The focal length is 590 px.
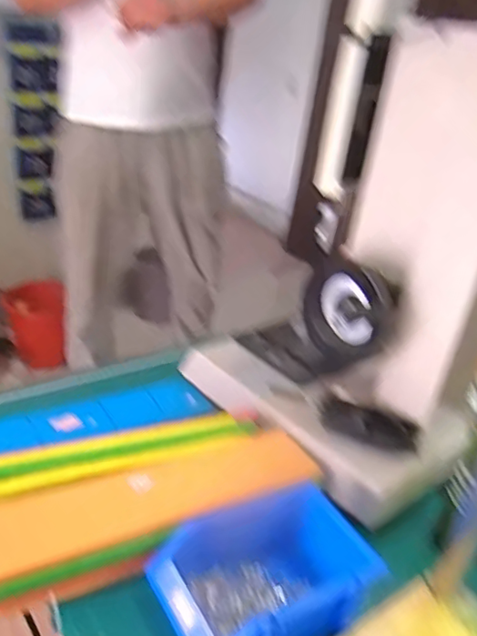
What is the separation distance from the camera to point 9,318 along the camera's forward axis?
2.37m

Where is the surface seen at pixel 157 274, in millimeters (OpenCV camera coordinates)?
(-354, -185, 2547)

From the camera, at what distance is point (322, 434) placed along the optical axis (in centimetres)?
67.5

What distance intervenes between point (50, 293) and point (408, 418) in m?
1.98

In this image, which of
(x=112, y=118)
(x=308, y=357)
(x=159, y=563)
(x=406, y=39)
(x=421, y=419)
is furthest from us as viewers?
(x=112, y=118)

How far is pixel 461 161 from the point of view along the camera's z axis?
604mm

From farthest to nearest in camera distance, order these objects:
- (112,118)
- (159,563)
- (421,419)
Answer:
(112,118) > (421,419) > (159,563)

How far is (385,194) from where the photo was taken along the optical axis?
680 millimetres

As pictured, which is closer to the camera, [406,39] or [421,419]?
[406,39]

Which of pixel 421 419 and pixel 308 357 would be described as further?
pixel 308 357

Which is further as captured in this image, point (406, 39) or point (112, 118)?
point (112, 118)

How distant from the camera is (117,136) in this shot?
5.438 ft

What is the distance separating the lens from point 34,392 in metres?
0.82

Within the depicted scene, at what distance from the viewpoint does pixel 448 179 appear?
0.62 meters

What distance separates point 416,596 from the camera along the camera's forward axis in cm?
56.1

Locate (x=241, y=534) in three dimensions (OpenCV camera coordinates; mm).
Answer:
(3, 208, 548)

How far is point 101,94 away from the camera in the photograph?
59.20 inches

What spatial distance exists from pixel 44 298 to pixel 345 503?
197.9 centimetres

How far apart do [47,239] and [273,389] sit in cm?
201.2

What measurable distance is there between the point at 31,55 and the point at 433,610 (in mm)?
2433

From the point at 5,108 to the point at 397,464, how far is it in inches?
89.86

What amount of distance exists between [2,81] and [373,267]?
6.984 ft

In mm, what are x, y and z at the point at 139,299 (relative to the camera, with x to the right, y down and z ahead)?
(-429, -75, 2540)
